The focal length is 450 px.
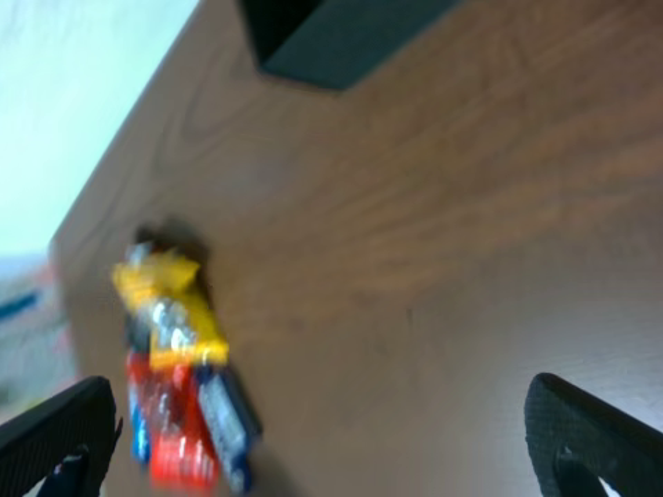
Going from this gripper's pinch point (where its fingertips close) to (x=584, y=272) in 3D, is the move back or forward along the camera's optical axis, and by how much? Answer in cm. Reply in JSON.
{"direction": "forward", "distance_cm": 14.3}

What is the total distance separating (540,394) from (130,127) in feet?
2.061

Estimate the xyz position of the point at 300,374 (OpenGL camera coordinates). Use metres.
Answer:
(-0.028, -0.113, -0.400)

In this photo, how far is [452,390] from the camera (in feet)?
0.975

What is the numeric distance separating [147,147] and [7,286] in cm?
73.1

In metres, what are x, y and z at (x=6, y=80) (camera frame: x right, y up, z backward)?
(-0.398, 0.206, -0.526)

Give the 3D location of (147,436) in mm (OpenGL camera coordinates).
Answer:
(-226, -231, -539)

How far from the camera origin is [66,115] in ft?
2.019

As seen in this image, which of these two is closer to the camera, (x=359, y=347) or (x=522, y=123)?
(x=522, y=123)

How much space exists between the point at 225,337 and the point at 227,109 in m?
0.236

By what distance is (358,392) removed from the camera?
0.353m

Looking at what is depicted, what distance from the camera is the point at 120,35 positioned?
1.672ft

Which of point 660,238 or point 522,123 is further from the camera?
point 522,123

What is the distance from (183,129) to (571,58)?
39.8cm

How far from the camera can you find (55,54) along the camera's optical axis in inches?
20.07

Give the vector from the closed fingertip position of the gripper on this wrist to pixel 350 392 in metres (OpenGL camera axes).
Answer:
(0.019, -0.081, -0.265)

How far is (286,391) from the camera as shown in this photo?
414 mm

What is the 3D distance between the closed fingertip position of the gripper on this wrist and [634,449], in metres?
0.056

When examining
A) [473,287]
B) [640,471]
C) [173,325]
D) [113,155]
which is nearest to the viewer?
[640,471]

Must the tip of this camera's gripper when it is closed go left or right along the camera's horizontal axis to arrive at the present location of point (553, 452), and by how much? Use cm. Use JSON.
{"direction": "right", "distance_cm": 4.3}

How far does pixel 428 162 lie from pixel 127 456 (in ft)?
2.278

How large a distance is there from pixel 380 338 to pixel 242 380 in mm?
196

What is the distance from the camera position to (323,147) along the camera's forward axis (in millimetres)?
354

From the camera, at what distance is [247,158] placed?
42.2cm

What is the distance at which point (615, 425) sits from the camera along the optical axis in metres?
0.070

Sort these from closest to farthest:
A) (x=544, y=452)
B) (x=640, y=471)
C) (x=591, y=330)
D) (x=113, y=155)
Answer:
1. (x=640, y=471)
2. (x=544, y=452)
3. (x=591, y=330)
4. (x=113, y=155)
